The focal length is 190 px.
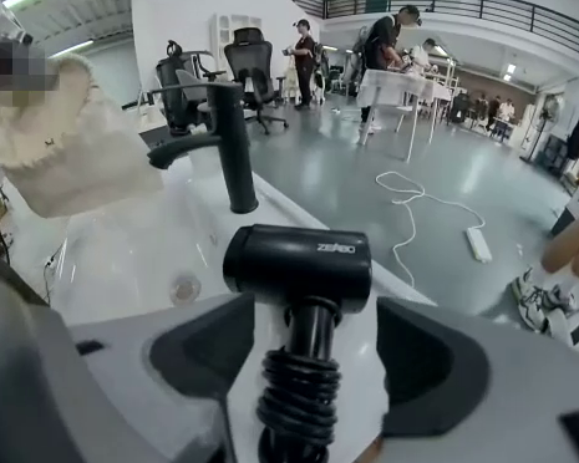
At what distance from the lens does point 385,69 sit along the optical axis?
1.308 meters

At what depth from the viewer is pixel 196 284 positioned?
330 millimetres

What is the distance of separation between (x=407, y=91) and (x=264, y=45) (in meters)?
1.411

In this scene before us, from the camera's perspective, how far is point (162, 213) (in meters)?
0.373

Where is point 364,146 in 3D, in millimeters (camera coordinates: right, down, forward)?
(755, -869, 1693)

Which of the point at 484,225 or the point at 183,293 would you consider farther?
the point at 484,225

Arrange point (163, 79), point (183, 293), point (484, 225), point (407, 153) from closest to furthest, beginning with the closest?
point (183, 293)
point (484, 225)
point (407, 153)
point (163, 79)

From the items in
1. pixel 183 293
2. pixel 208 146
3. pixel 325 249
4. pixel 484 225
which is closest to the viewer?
pixel 325 249

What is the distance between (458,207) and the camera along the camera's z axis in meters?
0.953

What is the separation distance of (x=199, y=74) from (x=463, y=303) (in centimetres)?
314.4

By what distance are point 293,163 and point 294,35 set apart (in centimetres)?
402.8

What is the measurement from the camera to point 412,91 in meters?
0.987

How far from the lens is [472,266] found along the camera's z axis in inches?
25.72

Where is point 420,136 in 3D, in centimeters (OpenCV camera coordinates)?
(185.1, -133.4, 206.8)

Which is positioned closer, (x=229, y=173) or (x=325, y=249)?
(x=325, y=249)

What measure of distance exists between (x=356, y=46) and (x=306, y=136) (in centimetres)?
114.9

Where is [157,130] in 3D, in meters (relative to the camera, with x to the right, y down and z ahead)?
(-0.787, -0.557, 0.898)

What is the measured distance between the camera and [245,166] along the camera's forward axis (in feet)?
0.791

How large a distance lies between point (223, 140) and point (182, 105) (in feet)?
7.666

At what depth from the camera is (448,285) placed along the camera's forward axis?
0.619 m

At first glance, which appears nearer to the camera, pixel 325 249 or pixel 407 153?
pixel 325 249

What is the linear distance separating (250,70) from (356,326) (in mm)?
2255

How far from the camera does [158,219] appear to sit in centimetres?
37.3
